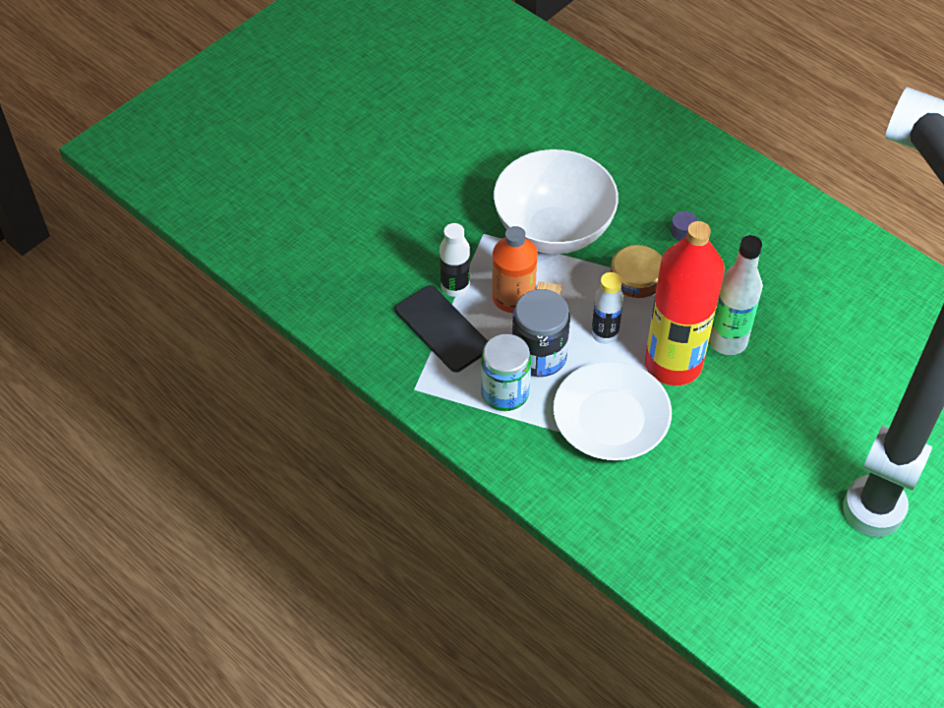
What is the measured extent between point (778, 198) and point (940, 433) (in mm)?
490

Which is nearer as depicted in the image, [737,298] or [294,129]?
[737,298]

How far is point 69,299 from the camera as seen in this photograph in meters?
3.10

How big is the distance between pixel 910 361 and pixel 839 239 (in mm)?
250

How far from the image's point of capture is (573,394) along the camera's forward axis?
7.056ft

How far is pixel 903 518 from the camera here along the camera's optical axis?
2008 millimetres

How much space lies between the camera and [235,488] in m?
2.84

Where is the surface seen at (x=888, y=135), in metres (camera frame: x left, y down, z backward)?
(-0.496, -0.261, -1.729)

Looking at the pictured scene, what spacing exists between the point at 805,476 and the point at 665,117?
28.57 inches

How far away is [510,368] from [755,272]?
0.38 metres

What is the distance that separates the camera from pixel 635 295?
88.88 inches

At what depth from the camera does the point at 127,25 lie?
11.780ft

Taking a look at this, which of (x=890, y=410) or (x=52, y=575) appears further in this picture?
(x=52, y=575)

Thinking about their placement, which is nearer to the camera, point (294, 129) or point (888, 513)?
point (888, 513)

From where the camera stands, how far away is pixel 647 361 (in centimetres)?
217.8

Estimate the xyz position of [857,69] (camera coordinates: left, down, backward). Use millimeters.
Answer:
(-929, -686, -3491)

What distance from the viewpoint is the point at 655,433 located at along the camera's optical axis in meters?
2.11
